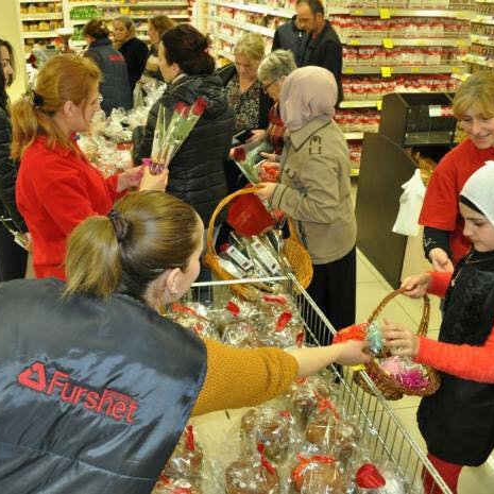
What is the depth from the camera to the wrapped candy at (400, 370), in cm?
179.0
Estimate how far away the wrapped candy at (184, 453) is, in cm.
165.9
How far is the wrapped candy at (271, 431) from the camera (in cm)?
174.3
